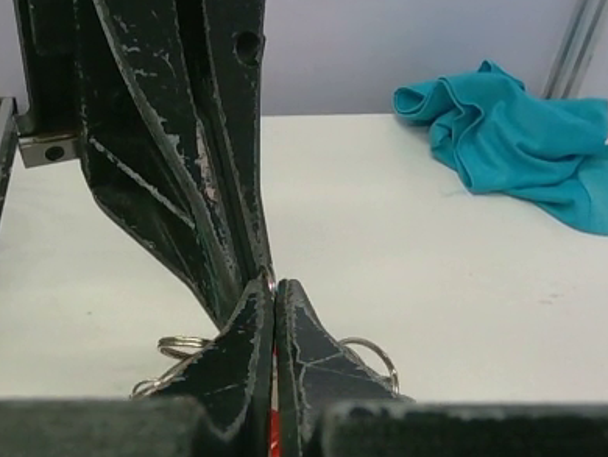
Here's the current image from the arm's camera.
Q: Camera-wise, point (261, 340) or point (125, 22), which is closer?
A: Point (261, 340)
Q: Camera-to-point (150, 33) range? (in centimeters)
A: 14.6 centimeters
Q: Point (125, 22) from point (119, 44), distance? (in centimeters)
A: 0.5 centimeters
